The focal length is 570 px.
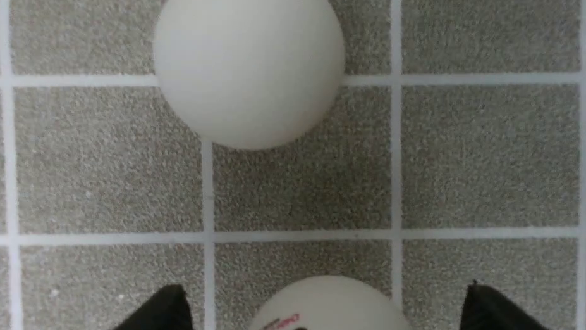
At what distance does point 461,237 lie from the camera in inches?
5.63

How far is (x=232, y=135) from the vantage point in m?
0.117

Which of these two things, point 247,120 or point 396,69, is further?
point 396,69

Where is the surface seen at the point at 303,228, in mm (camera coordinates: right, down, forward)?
(3, 16, 143)

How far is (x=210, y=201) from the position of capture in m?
0.142

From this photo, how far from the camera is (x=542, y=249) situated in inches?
5.64

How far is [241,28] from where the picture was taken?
10.9cm

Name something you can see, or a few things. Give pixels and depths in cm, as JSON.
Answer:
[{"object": "plain ball", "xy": [248, 52], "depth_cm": 11.0}]

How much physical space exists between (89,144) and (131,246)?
1.06 inches

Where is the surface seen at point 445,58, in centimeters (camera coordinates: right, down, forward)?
(3.8, -2.6, 14.2)

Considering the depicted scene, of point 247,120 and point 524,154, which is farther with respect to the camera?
point 524,154

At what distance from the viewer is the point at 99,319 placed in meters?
0.143

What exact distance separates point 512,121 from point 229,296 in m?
0.084

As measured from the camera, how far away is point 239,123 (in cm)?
11.5

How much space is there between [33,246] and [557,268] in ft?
0.430

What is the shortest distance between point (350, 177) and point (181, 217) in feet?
0.142

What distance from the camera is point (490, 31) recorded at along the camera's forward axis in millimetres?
141

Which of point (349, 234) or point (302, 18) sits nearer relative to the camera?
point (302, 18)
